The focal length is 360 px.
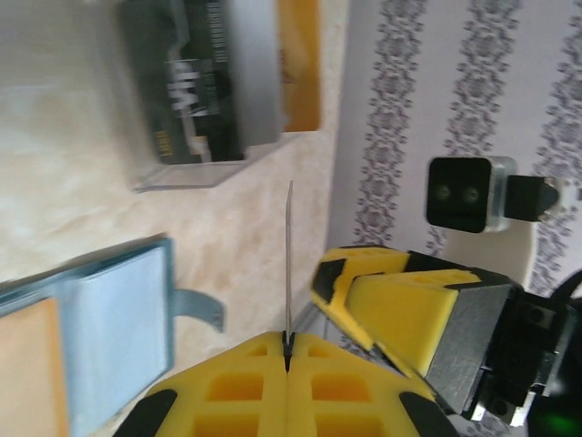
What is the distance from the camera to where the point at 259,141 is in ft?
0.754

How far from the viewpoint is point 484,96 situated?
0.561 m

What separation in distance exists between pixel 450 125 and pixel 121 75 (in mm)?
543

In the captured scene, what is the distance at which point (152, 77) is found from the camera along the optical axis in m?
0.193

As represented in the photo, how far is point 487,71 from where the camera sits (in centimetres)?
55.1

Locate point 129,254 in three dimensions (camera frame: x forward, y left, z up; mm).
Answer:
(217, 94, -20)

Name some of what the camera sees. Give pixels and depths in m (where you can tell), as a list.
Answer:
- yellow-orange card (300,64): 0.240 m
- dark printed card (183,91): 0.195 m
- grey card (256,74): 0.210 m
- clear plastic box (192,176)

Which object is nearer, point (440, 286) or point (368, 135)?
point (440, 286)

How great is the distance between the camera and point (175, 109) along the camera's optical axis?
0.657ft

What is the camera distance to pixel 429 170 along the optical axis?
0.706ft

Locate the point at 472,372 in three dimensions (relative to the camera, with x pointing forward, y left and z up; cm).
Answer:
(15.1, -8.0, -6.5)

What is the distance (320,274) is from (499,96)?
544 millimetres

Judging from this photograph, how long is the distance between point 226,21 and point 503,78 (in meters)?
0.531

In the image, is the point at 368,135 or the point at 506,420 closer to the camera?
the point at 506,420

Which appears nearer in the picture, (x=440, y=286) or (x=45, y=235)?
(x=440, y=286)

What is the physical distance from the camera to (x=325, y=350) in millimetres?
80

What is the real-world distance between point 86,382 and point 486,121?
2.037 ft

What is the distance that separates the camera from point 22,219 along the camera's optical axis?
0.521ft
